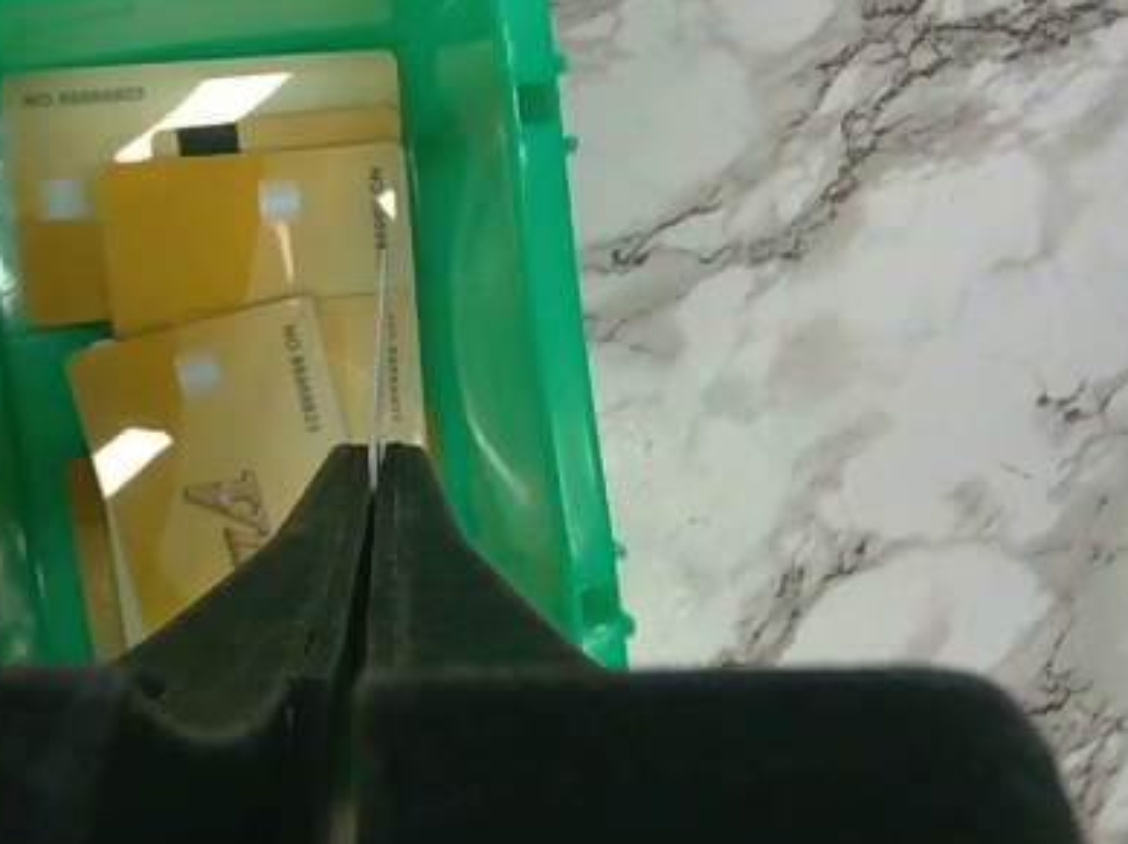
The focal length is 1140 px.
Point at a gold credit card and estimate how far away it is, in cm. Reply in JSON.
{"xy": [210, 422], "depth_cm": 24.9}
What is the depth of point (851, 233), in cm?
29.6
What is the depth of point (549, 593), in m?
0.213
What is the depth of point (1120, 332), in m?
0.313
